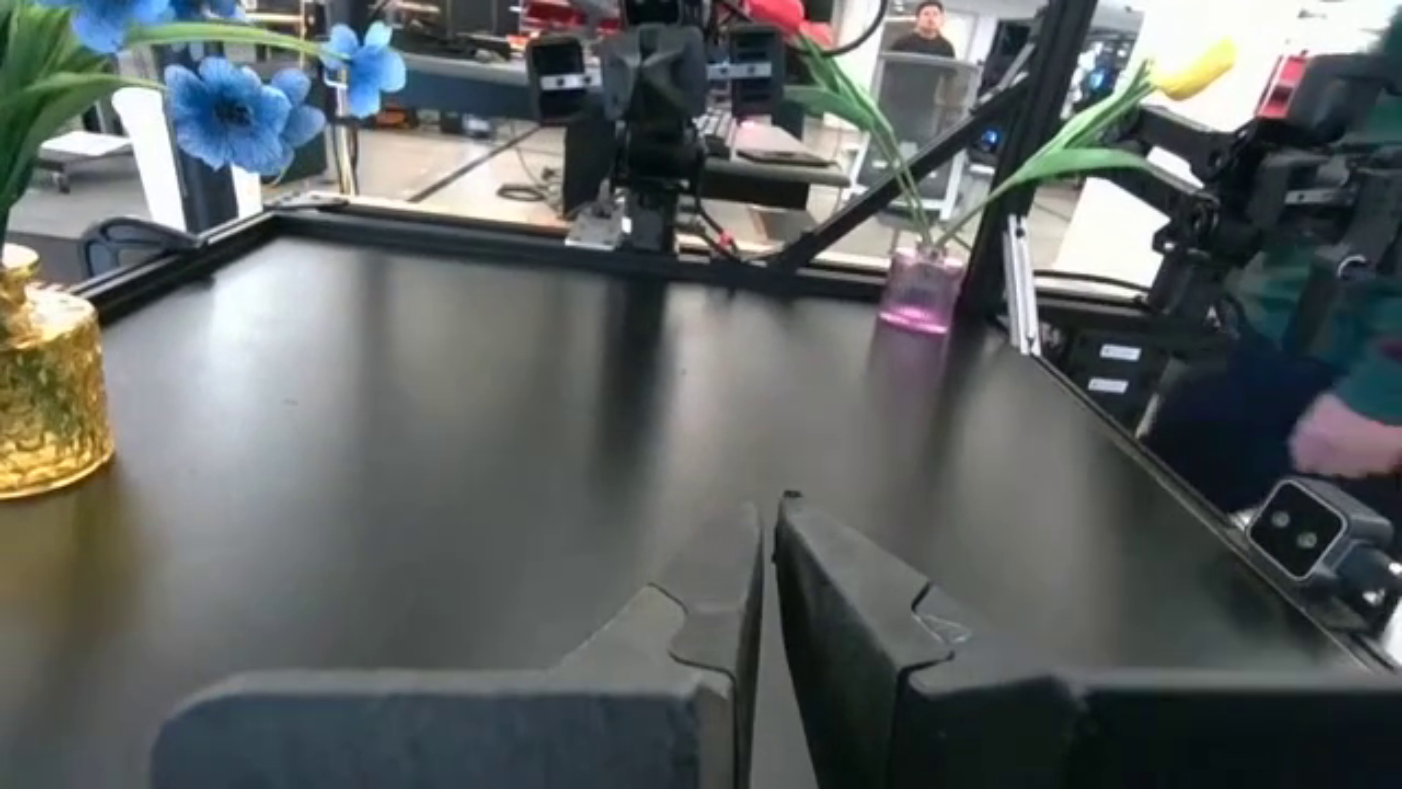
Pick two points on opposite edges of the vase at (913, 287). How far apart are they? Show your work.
Real size ≈ 6.7 cm
Opposite edges: (887, 281), (955, 298)
Size in the image = sqrt((955 - 887)^2 + (298 - 281)^2) = 70 px
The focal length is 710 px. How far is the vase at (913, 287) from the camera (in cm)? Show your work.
Distance from the camera = focal length * real size / size in the image = 710 * 6.7 / 70 = 68.0 cm
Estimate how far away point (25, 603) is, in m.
0.267
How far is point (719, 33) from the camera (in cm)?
54.5
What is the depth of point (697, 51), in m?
0.491
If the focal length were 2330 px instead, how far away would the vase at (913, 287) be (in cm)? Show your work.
Distance from the camera = focal length * real size / size in the image = 2330 * 6.7 / 70 = 223.0 cm
